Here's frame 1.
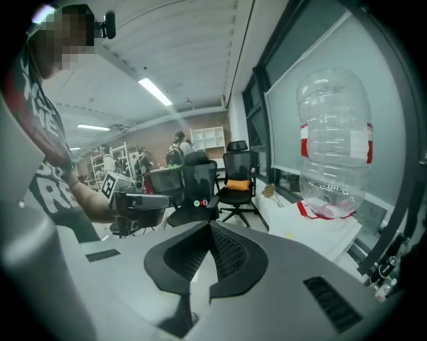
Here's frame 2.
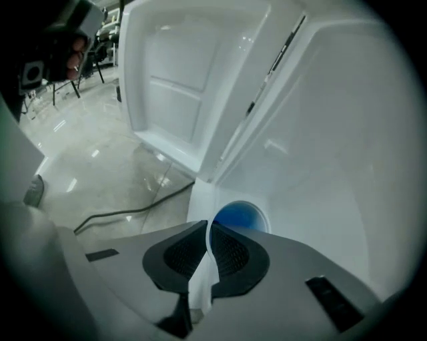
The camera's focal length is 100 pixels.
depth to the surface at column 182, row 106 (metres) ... 0.17
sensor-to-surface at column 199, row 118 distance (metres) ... 0.18
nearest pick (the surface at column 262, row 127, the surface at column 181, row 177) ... surface at column 262, row 127
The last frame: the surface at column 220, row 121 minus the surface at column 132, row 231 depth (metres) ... -0.06
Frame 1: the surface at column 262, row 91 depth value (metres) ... 1.36
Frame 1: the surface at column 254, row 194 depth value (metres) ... 1.36
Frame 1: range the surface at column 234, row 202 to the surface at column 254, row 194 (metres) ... 0.36
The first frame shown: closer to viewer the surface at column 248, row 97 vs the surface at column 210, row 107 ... surface at column 248, row 97
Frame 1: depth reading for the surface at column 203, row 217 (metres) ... 1.01
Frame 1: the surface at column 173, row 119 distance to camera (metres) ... 3.23
